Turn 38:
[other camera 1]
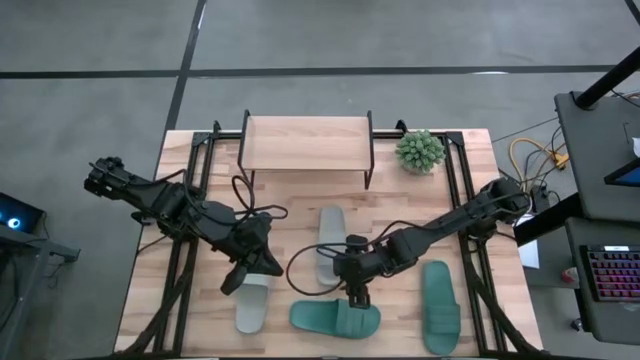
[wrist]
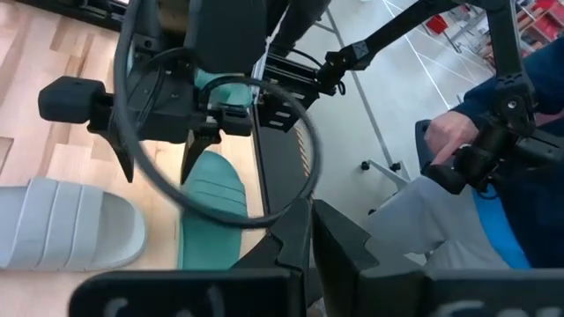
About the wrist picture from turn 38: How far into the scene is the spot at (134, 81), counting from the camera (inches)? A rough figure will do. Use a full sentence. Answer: The range from the camera to the spot at (134, 81) is 9in.
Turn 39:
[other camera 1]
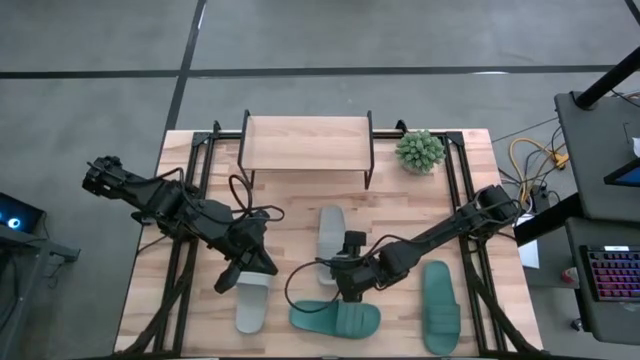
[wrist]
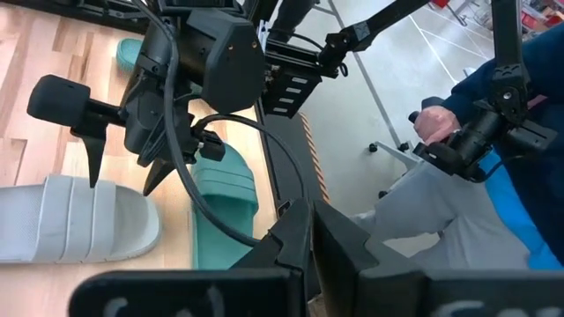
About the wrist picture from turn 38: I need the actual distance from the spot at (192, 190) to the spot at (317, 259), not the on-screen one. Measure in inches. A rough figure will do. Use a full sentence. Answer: A string stretched from the spot at (192, 190) to the spot at (317, 259) would measure 14in.
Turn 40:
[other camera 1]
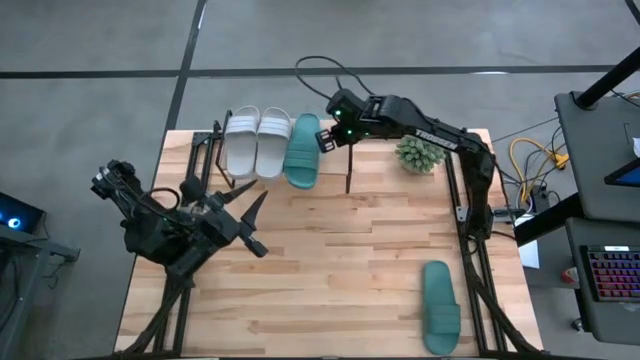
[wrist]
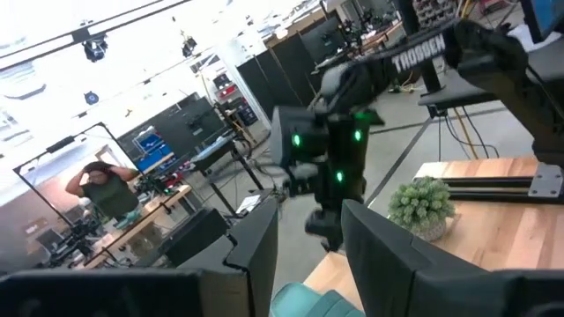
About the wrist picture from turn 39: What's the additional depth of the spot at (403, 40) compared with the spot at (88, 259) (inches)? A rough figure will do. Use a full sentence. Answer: Taking the spot at (88, 259) as the reference, the spot at (403, 40) is farther away by 124in.
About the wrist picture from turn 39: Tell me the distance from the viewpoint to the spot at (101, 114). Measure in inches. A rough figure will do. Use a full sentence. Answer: From the lens, the spot at (101, 114) is about 11in away.
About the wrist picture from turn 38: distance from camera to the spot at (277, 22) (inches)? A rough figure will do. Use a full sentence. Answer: The image puts the spot at (277, 22) at a depth of 24in.
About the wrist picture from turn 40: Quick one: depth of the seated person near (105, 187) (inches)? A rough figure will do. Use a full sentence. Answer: In camera coordinates, the seated person near (105, 187) has a depth of 115in.
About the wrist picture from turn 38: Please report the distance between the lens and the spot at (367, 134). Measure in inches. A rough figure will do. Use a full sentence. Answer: The distance from the camera to the spot at (367, 134) is 95in.
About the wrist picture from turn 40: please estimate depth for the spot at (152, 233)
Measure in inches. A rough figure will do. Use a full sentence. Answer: The camera sees the spot at (152, 233) at a depth of 110in.
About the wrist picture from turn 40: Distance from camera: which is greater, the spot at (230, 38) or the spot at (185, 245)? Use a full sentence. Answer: Of the pair the spot at (230, 38) and the spot at (185, 245), the one farther out is the spot at (230, 38).
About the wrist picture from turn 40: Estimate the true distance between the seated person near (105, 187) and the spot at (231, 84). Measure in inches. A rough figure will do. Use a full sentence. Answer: Measured in 3D, the distance from the seated person near (105, 187) to the spot at (231, 84) is 110in.
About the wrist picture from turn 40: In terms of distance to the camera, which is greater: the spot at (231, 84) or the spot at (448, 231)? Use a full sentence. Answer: Measured from the camera, the farther of the spot at (231, 84) and the spot at (448, 231) is the spot at (231, 84).
